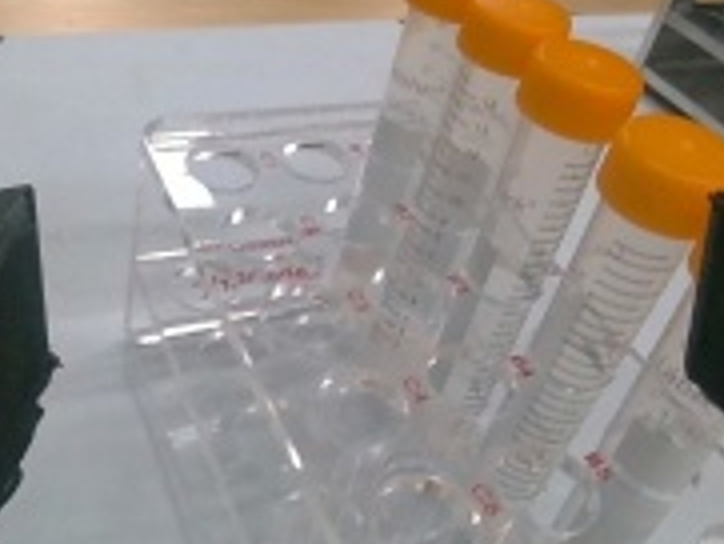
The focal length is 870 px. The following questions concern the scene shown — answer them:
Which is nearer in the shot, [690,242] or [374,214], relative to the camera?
[690,242]

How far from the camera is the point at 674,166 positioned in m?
0.139

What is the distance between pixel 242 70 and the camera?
37.4cm

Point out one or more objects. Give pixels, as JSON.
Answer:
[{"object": "clear rack", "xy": [274, 350]}]

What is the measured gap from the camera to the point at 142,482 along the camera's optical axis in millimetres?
212

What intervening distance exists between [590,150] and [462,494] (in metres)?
0.066

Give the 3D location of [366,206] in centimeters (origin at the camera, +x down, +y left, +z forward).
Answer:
(-1.5, -0.1, 20.2)

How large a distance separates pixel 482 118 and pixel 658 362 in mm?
62

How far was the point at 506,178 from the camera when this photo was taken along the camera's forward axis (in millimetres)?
175

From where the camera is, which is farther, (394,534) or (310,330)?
(310,330)

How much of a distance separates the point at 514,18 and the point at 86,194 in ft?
0.567

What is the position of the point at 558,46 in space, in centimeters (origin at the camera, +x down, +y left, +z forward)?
(-4.2, -3.6, 16.2)

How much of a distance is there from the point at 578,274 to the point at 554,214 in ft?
0.059

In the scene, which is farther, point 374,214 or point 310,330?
point 374,214

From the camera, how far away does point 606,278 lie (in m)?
0.155

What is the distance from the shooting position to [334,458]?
145 millimetres

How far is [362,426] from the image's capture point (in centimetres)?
15.3

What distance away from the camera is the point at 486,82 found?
0.177 metres
